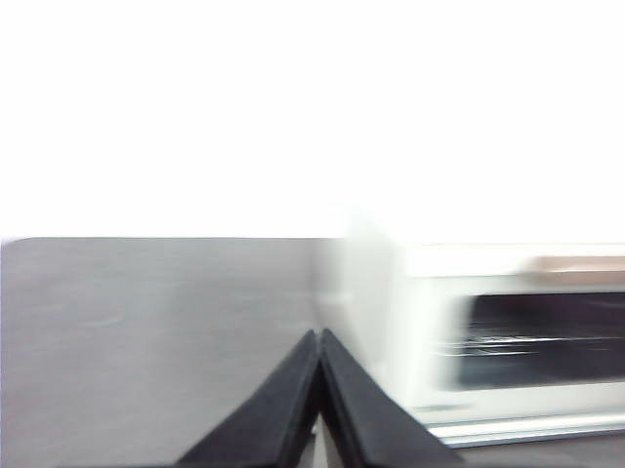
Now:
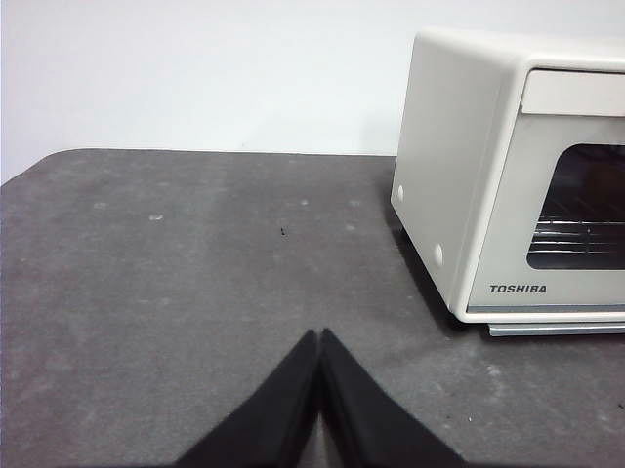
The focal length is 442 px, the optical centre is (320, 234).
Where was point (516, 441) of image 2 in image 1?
out of view
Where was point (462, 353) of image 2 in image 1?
hidden
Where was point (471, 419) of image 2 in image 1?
out of view
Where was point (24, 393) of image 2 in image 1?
out of view
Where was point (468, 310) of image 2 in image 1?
hidden
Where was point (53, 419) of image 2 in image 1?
out of view
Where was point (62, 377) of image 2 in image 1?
out of view
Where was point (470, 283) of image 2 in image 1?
hidden
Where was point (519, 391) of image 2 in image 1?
out of view
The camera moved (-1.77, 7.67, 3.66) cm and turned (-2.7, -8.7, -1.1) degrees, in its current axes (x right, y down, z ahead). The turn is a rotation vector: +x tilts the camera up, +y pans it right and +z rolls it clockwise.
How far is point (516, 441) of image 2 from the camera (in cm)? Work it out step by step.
In image 1: out of view, so can't triangulate
Depth by eye: about 26.5 cm
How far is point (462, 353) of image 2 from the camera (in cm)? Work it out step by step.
In image 1: hidden, so can't triangulate
Depth by eye: about 33.0 cm
